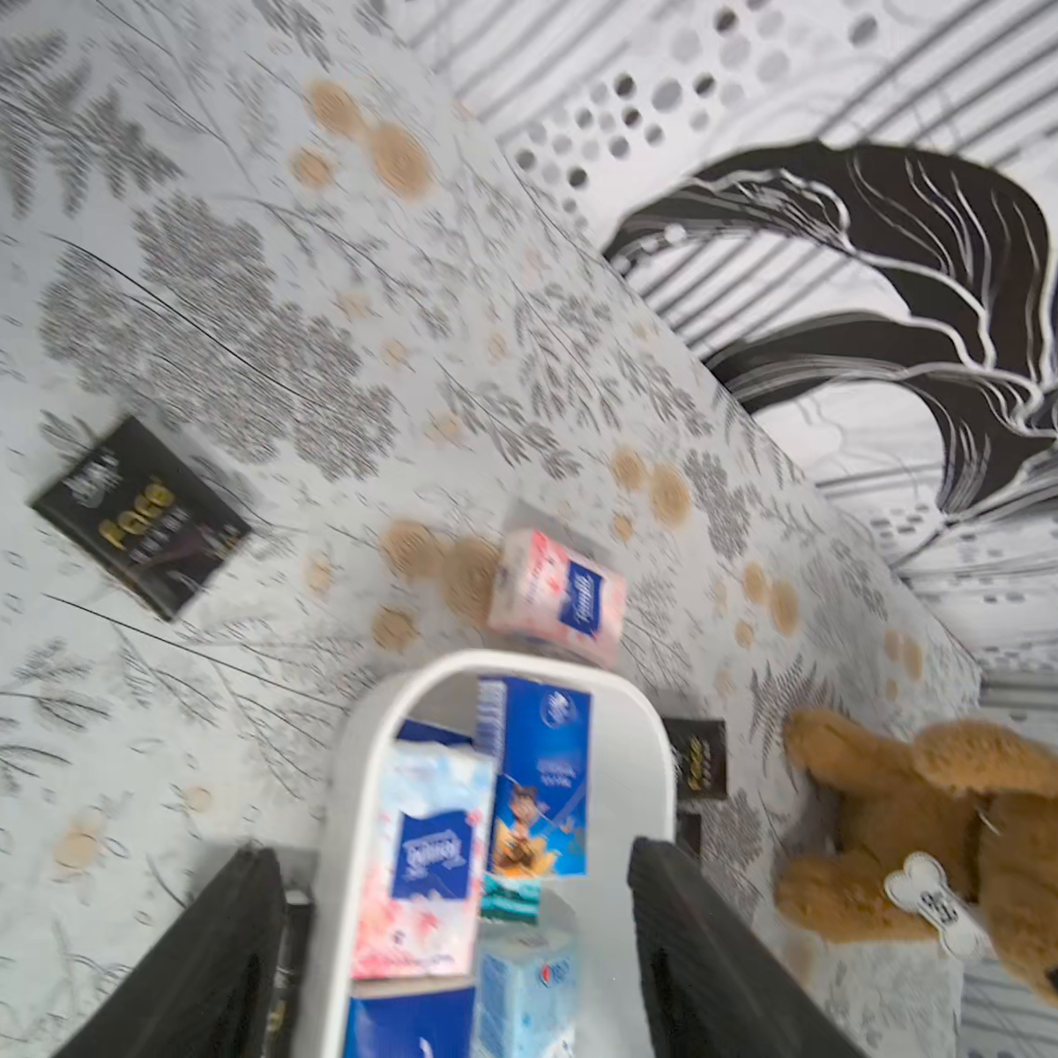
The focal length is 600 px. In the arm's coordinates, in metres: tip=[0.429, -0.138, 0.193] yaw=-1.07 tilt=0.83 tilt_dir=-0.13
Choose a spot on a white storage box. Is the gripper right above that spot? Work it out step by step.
White storage box: pixel (631, 769)
Where the gripper would land: (207, 730)
Offset right in the picture: about 0.191 m
Offset up in the picture: about -0.025 m
Picture right, in the arm's axes = (cos(yaw), sin(yaw)) = (cos(-1.07), sin(-1.07)) = (0.480, -0.877)
Picture up, in the arm's axes = (-sin(yaw), cos(yaw)) = (0.877, 0.480)
Move = offset right * picture right + offset up * picture up = 0.191 * (0.480, -0.877) + (-0.025) * (0.877, 0.480) = (0.070, -0.180) m
Goal = tip + move = (0.429, -0.138) + (0.070, -0.180) = (0.499, -0.318) m
Length of the move = sqrt(0.070^2 + (-0.180)^2) = 0.193 m
Lined up (within 0.02 m)? 0.193 >= 0.02, so no
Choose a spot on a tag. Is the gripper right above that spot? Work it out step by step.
Tag: pixel (920, 890)
Where the gripper would land: (207, 730)
Offset right in the picture: about 0.411 m
Offset up in the picture: about -0.111 m
Picture right, in the arm's axes = (cos(yaw), sin(yaw)) = (cos(-1.07), sin(-1.07)) = (0.480, -0.877)
Picture up, in the arm's axes = (-sin(yaw), cos(yaw)) = (0.877, 0.480)
Move = offset right * picture right + offset up * picture up = 0.411 * (0.480, -0.877) + (-0.111) * (0.877, 0.480) = (0.100, -0.414) m
Goal = tip + move = (0.429, -0.138) + (0.100, -0.414) = (0.529, -0.552) m
Length of the move = sqrt(0.100^2 + (-0.414)^2) = 0.426 m
Lined up (within 0.02 m)? 0.426 >= 0.02, so no
